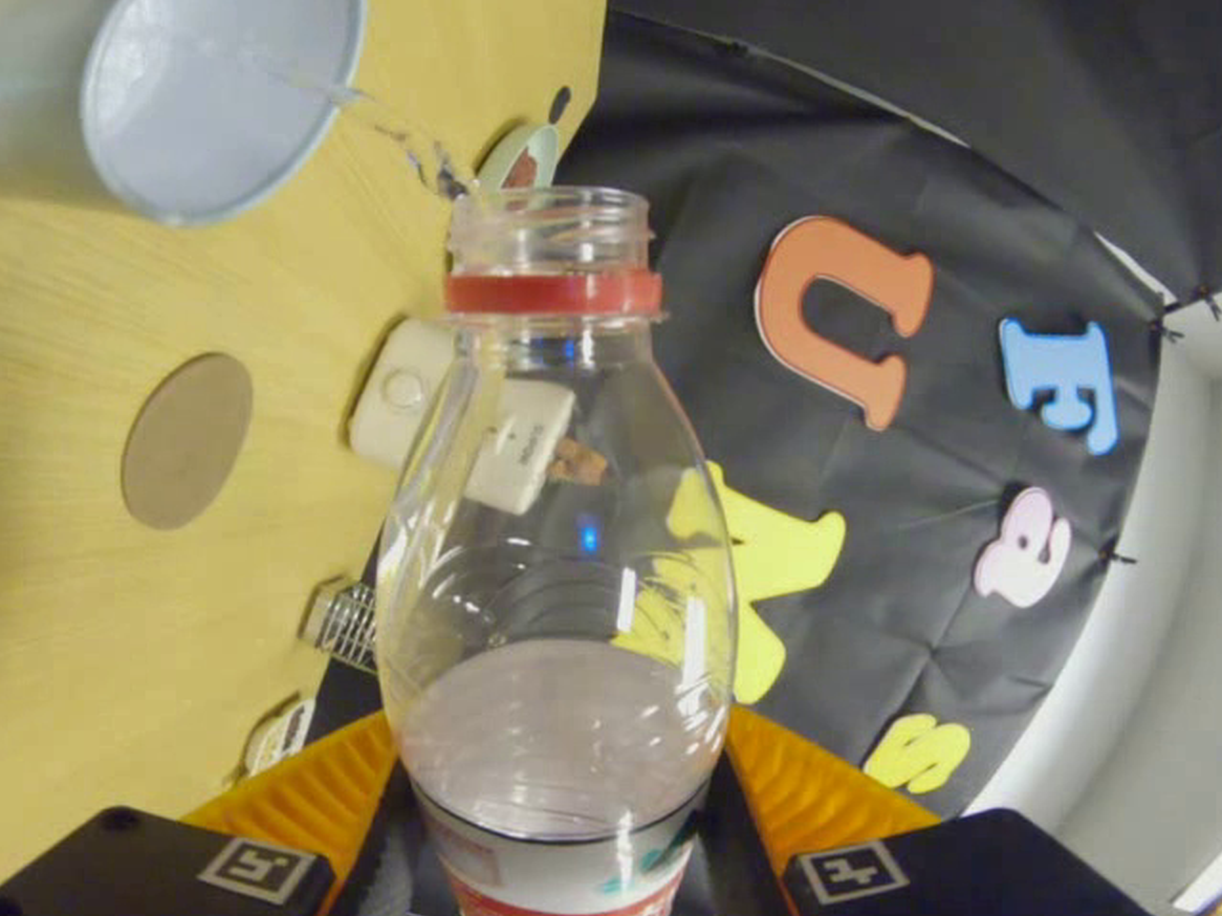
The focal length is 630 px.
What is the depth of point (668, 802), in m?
0.095
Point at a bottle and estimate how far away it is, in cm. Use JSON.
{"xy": [555, 595], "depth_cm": 8.9}
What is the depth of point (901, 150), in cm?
86.6
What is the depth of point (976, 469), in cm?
93.7
